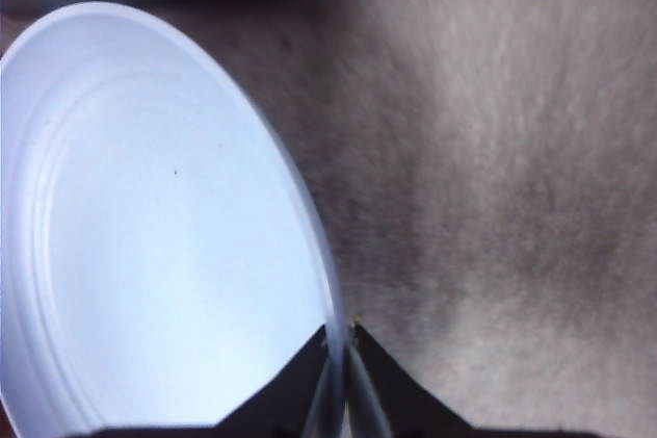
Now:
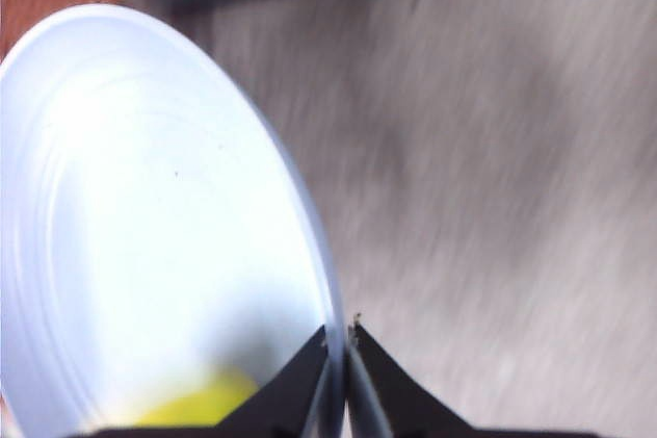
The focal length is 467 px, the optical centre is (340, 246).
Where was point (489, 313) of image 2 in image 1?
hidden
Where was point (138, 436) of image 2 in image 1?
on the gripper
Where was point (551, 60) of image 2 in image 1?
[443, 131]
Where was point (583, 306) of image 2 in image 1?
hidden
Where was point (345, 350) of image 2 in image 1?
on the gripper
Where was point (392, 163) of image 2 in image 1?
hidden
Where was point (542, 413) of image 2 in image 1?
out of view
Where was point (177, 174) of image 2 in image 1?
moved
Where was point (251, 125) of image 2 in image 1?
moved
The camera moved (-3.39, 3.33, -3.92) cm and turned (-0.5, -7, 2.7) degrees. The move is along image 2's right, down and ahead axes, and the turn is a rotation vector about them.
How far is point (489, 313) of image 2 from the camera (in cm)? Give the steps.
Match in image 1: hidden, so can't triangulate
Depth by eye ≈ 21.3 cm
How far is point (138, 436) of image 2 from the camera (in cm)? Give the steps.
Match in image 1: it moves with the camera, so can't triangulate
Depth by eye ≈ 5.7 cm
